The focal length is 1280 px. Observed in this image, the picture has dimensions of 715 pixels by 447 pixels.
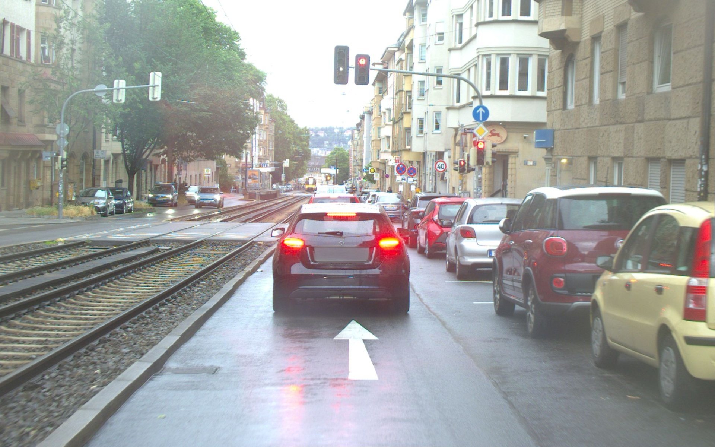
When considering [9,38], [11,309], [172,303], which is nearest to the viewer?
[11,309]

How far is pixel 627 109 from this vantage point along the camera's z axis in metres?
30.5

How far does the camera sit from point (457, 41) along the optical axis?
78.0 m

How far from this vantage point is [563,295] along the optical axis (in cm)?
1333

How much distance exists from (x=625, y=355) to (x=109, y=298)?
10205 millimetres

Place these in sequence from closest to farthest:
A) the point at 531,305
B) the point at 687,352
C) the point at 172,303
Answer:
1. the point at 687,352
2. the point at 531,305
3. the point at 172,303

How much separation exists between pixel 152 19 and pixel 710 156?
195ft

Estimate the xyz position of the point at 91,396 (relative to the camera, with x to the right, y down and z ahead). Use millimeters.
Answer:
(-1944, 1296, 9393)

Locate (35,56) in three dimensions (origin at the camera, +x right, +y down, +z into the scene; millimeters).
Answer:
(-16697, -8427, 66680)

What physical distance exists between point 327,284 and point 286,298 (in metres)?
0.54

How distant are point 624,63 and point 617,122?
1451 millimetres

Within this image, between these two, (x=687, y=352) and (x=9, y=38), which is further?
(x=9, y=38)

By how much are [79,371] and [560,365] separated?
4.35 metres

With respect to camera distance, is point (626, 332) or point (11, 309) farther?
point (11, 309)

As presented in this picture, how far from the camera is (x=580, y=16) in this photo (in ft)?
116

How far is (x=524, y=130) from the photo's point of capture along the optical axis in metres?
55.6

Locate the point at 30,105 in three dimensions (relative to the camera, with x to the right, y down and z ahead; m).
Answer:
(-16.91, -5.86, 66.42)

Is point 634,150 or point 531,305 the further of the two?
point 634,150

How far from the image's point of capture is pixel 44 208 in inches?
2324

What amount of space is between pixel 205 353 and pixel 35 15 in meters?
56.8

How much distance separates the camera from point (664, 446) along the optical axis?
8.10 m

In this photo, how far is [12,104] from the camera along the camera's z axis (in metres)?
62.0

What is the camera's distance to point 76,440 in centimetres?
756
